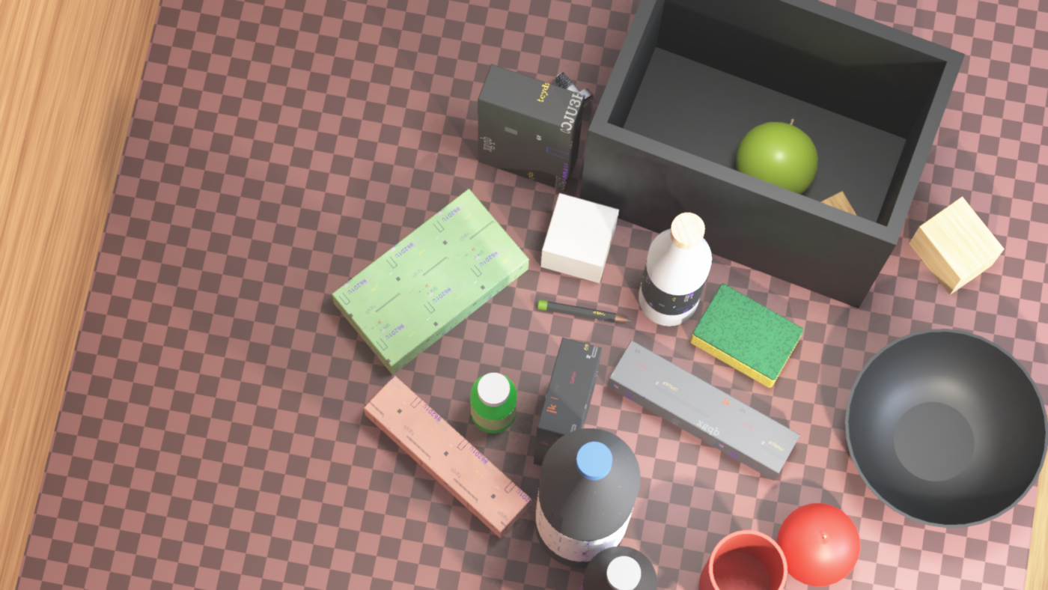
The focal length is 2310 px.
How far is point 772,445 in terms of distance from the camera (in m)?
2.233

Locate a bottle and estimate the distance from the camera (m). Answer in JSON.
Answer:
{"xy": [675, 272], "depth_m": 2.151}

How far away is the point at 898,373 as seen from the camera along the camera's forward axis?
89.34 inches

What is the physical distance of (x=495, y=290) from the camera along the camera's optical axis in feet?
7.517

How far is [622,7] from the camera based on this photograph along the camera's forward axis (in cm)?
239.5

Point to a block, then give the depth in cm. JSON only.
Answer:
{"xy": [579, 237], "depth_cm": 226.3}

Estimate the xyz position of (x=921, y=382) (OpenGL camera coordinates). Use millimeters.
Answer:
(393, -86, -2280)

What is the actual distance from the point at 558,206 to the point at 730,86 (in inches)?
9.43

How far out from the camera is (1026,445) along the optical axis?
2.237m

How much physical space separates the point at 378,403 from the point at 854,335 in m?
0.480

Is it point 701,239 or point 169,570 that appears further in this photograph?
point 169,570

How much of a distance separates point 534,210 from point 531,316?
111mm

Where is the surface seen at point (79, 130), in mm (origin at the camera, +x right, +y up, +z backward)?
(-413, 153, -2145)

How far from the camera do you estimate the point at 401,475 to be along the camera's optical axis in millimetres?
2259

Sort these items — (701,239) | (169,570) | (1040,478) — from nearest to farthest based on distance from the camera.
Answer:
(701,239) → (169,570) → (1040,478)

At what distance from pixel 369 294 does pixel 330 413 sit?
0.124 metres

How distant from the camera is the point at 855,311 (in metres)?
2.311

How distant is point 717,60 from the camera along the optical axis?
2352 mm

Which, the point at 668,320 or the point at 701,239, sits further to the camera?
the point at 668,320
